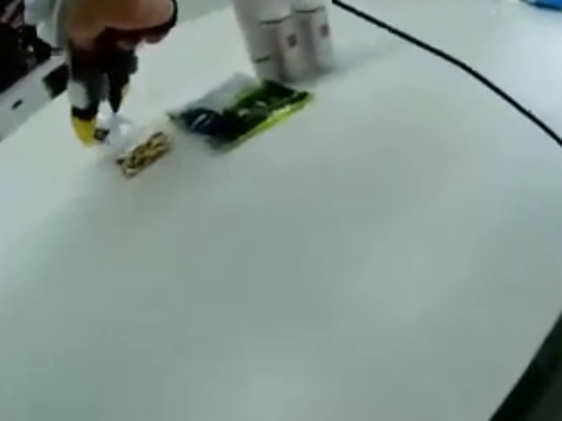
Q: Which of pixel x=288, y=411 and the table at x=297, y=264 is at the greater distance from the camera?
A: The table at x=297, y=264
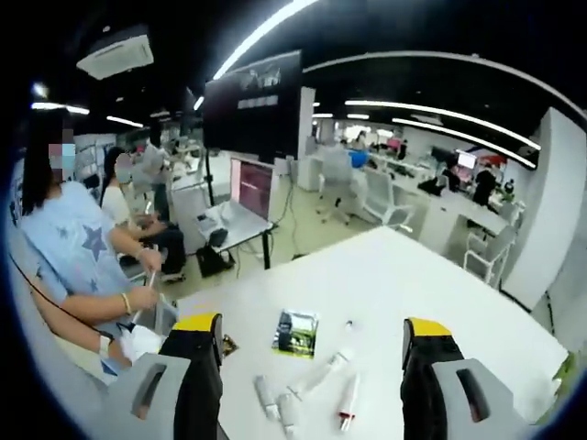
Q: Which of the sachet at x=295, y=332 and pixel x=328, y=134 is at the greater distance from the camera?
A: Pixel x=328, y=134
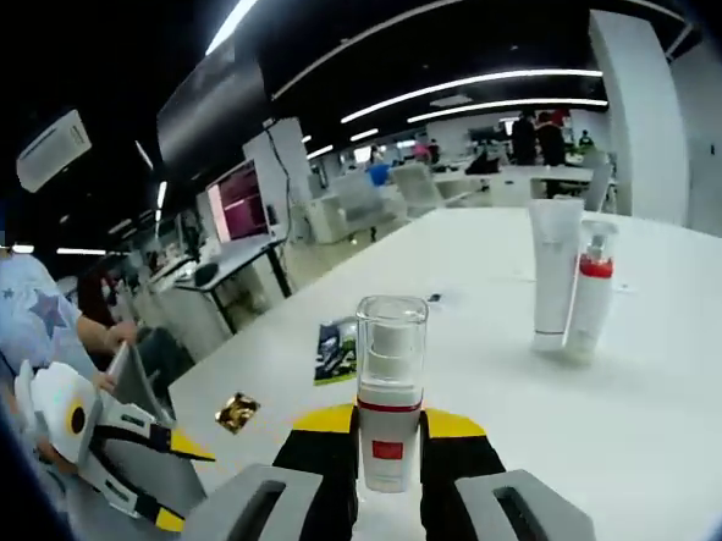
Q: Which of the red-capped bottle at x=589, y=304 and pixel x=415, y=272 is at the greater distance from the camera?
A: Pixel x=415, y=272
